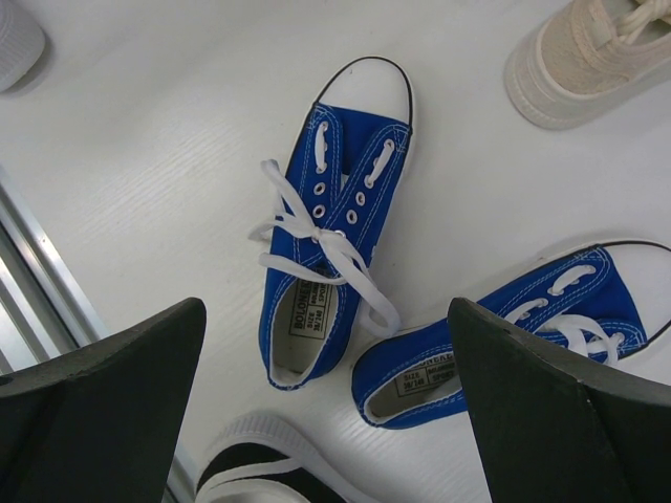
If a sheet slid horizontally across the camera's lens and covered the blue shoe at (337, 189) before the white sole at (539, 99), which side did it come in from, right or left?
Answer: left
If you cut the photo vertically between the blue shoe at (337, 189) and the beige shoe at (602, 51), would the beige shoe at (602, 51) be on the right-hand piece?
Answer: yes
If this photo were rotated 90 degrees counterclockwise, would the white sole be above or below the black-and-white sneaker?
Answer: above
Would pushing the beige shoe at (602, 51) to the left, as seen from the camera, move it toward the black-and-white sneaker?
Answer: yes
